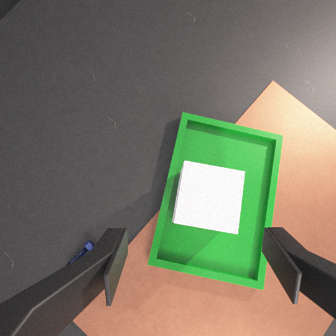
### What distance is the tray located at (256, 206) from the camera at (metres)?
0.265 metres

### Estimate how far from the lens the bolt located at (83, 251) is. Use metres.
0.252 metres

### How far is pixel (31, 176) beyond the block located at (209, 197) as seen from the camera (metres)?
0.065 metres

